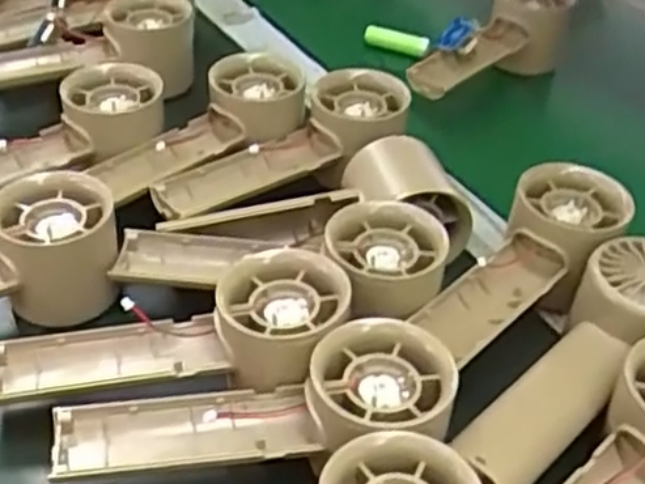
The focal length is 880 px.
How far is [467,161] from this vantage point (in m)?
0.703

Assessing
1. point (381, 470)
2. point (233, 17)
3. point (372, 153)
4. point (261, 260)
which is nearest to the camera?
point (381, 470)

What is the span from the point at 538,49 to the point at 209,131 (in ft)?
0.894

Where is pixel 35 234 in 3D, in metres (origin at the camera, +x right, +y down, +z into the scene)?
(-0.133, -0.003, 0.405)

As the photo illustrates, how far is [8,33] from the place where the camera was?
59.8 cm

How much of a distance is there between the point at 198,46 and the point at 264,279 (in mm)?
379

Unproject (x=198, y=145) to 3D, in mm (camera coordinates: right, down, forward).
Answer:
(-72, -55, 504)

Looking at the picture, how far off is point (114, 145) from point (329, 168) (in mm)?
121

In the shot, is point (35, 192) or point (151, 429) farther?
point (35, 192)

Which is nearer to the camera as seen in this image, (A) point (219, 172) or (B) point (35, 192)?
(B) point (35, 192)

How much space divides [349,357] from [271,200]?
0.125 metres

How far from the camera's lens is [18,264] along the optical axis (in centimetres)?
40.1

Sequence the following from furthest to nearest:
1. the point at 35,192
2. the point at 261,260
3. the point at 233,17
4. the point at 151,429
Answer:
the point at 233,17 > the point at 35,192 > the point at 261,260 > the point at 151,429

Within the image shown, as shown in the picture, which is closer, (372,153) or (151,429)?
(151,429)

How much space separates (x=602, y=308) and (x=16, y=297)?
274mm

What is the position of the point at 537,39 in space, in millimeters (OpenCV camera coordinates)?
(156, -147, 641)

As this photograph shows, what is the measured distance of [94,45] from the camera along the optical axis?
592 millimetres

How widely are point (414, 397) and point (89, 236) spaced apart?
16.6cm

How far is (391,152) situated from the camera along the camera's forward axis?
476 mm

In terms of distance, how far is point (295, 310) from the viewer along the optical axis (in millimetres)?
382

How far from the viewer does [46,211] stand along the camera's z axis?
42.4 cm

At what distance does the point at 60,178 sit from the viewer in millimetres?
428

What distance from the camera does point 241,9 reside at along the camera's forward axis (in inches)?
27.63
